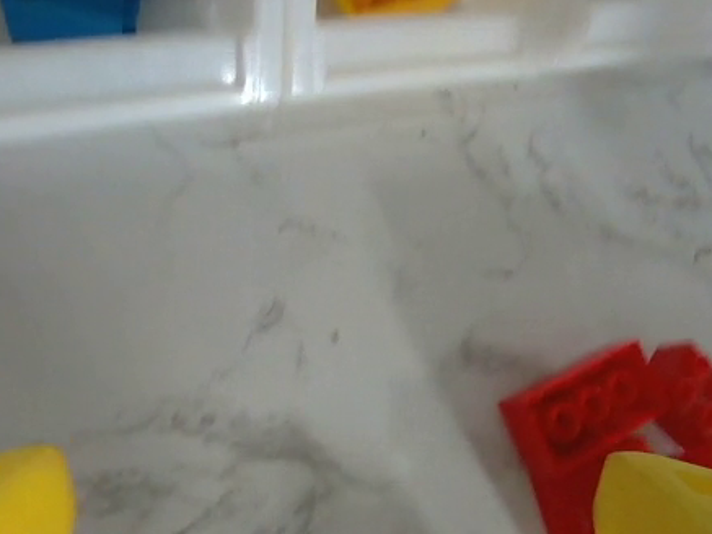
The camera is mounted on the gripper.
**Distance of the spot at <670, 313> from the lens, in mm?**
311 millimeters.

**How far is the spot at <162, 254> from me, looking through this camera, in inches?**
Its depth is about 9.2 inches.

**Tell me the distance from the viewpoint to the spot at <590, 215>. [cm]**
Depth: 30.8 centimeters.

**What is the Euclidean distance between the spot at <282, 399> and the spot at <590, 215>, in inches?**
Just about 6.8 inches.

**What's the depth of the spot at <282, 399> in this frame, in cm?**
That's 23.6 centimeters.

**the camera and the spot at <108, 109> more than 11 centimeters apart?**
yes

